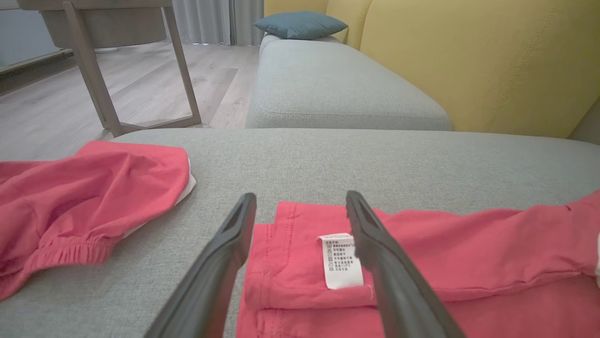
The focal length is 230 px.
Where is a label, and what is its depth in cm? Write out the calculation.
Position in the image: (342, 260)
Edges: (336, 233), (345, 287)
Size in the image = √((345 − 336)² + (287 − 233)²) = 55 px
True size ≈ 3.6 cm
Distance = focal length × true size / size in the image = 230 × 3.6 / 55 = 15.1 cm
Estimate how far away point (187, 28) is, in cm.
305.3
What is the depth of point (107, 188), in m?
0.22
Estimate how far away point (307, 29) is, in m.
1.43
